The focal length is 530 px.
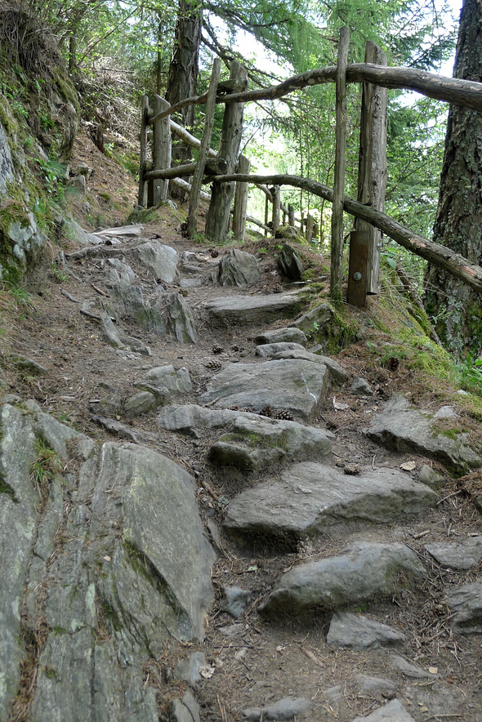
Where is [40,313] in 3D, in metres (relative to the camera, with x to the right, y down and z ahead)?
(-1.44, -0.35, 3.90)

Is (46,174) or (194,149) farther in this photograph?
(194,149)

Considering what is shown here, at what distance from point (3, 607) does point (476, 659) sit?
1684 millimetres

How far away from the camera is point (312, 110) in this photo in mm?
9934

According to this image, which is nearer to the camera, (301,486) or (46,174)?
(301,486)

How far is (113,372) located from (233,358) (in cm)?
105

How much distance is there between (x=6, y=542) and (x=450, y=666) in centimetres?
168

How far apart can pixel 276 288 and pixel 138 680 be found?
13.1 ft

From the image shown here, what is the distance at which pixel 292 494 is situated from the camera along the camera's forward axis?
2745mm

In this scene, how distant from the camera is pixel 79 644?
183cm

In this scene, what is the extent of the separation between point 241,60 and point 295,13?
202cm

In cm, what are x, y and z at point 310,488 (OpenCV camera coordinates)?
(36, 65, 278)

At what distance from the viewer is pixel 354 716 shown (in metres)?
1.86

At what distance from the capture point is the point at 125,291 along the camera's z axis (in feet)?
15.5

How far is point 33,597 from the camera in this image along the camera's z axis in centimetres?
186

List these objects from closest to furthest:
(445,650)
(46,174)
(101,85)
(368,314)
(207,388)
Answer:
(445,650), (207,388), (368,314), (46,174), (101,85)

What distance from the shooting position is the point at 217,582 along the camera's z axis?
2456 mm

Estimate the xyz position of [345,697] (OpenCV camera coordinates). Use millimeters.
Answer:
(367, 1178, 1928)

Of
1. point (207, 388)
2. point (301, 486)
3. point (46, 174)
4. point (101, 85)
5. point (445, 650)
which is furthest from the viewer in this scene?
point (101, 85)

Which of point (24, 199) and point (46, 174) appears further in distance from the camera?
point (46, 174)

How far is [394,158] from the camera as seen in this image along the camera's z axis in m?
9.99

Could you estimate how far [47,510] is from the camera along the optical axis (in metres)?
2.19

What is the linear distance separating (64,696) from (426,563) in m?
1.56
